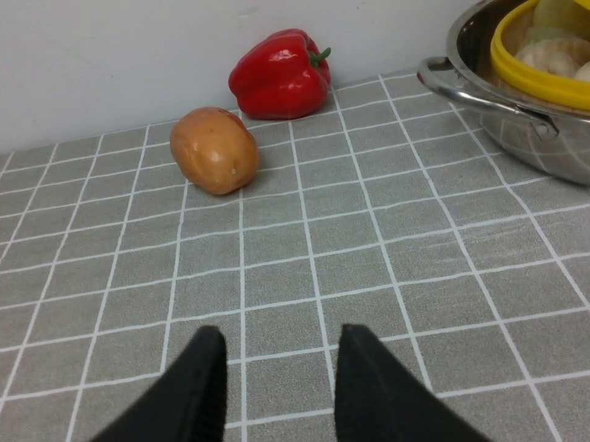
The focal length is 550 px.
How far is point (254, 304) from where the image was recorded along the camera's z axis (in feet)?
1.079

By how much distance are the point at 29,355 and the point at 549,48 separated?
1.296 feet

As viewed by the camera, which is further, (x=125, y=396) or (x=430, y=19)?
(x=430, y=19)

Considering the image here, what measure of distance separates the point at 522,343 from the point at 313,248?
0.134m

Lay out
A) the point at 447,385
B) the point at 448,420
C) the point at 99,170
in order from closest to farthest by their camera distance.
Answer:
1. the point at 448,420
2. the point at 447,385
3. the point at 99,170

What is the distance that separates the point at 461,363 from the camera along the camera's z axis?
278 millimetres

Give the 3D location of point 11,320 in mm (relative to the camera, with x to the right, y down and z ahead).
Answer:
(-182, 64, 350)

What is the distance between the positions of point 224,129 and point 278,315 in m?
0.150

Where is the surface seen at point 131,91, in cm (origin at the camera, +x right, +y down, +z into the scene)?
(-15.6, -12.3, 52.3)

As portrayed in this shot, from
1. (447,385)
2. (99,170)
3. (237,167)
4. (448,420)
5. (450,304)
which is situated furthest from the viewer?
(99,170)

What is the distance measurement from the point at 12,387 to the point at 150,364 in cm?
8.0

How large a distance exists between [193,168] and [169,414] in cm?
33.2

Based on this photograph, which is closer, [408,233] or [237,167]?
[408,233]

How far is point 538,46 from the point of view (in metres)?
0.399

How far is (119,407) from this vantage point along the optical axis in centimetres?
28.6

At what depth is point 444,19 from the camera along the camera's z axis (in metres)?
0.522

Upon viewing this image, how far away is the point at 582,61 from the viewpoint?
38.2 cm

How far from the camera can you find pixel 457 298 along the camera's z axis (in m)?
0.311

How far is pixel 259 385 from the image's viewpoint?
0.930 ft

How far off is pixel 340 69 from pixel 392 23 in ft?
0.203

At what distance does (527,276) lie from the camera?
1.036ft

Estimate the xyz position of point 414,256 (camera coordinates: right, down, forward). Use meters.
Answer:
(0.073, 0.022, 0.341)

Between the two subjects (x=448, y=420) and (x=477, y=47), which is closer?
(x=448, y=420)
